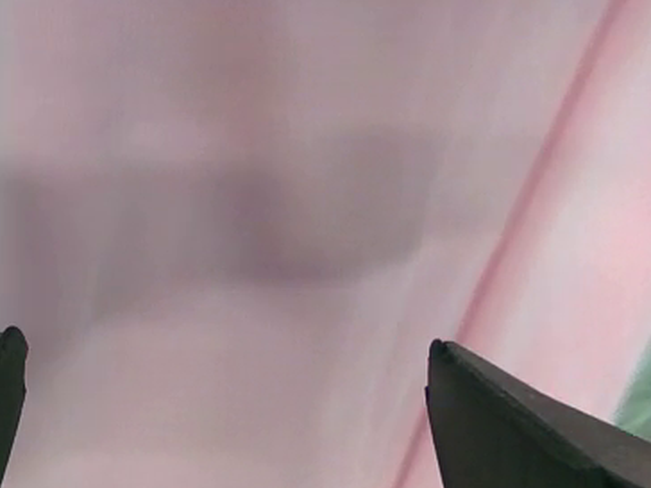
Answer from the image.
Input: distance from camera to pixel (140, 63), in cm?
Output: That's 16.5 cm.
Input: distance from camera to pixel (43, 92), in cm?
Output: That's 15.9 cm.
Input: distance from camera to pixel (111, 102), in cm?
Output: That's 16.6 cm.
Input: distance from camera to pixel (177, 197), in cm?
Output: That's 18.3 cm.
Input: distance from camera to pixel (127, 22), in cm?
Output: That's 16.0 cm.
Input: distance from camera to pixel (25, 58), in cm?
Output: That's 15.4 cm.
